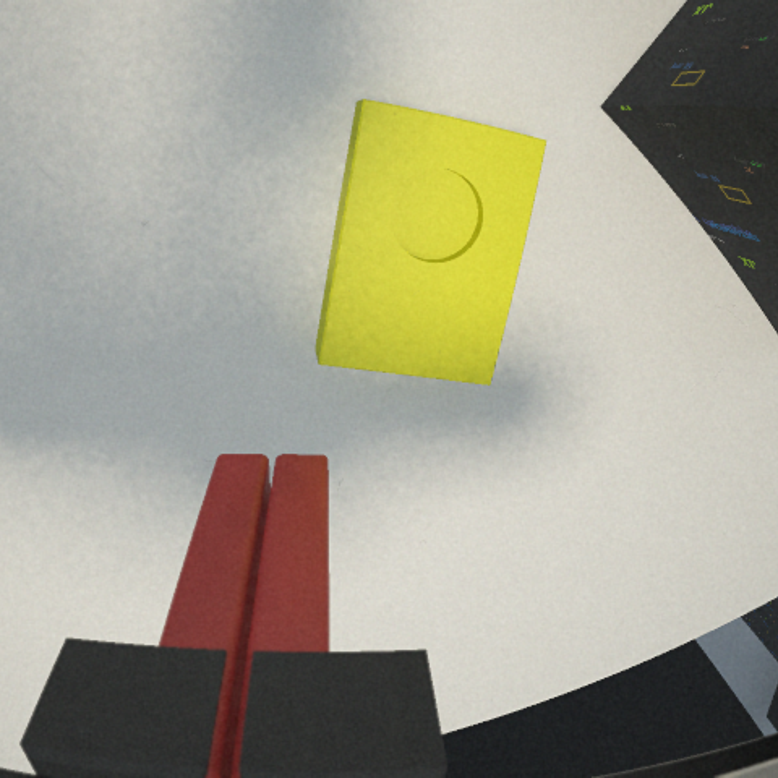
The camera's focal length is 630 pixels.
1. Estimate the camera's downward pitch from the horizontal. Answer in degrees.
Around 65°
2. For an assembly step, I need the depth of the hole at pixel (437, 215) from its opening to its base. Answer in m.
Around 0.004 metres
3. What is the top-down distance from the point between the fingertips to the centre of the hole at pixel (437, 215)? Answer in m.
Around 0.063 metres
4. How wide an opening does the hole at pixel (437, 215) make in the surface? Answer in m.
Around 0.022 metres
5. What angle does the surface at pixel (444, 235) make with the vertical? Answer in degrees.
Around 90°
